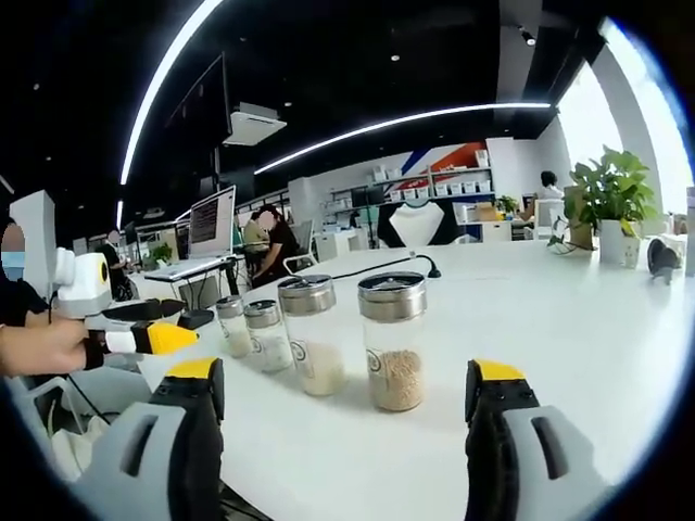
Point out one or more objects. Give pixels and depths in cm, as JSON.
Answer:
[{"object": "tan-grain bottle", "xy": [391, 338], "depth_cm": 15.7}]

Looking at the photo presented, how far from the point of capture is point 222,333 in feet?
1.263

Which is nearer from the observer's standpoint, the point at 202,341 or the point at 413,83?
the point at 202,341

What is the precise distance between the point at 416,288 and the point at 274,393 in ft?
0.637

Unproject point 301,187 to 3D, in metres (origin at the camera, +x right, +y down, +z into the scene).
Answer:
(-1.103, -1.855, 5.596)

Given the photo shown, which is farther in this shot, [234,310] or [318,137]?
[318,137]

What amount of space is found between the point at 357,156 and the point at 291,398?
5.924 meters

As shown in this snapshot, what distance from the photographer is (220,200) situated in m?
0.729

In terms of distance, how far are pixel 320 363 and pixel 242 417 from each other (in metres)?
0.105

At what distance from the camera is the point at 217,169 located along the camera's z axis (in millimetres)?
784

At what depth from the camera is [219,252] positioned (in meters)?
0.717

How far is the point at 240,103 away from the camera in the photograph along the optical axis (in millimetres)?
2222

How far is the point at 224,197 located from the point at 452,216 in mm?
1100

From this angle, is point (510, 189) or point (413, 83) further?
point (510, 189)

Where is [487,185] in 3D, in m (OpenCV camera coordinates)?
(2.925, -1.532, 3.863)

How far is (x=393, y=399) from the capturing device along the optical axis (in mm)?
167

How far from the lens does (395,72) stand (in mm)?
2219

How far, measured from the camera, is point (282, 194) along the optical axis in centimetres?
574.6
